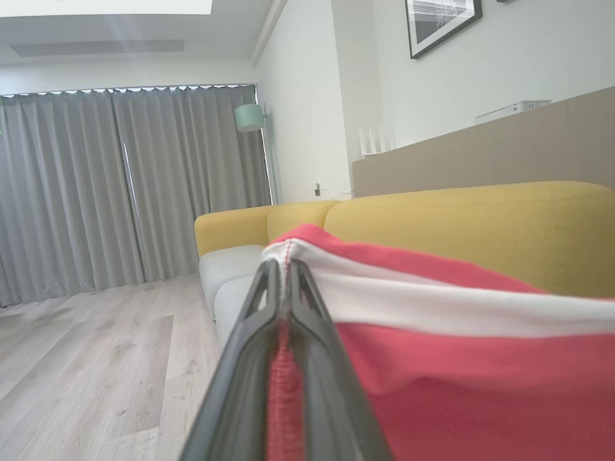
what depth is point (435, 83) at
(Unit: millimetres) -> Depth: 1604 millimetres.
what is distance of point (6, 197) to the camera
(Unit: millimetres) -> Maybe 2771 millimetres.
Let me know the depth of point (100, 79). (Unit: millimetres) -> 3030 millimetres, roughly.
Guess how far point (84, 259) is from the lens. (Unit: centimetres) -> Somewhere near 303.6 centimetres.
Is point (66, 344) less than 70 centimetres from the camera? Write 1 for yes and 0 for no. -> 0
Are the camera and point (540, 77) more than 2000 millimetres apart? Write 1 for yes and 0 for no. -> 0
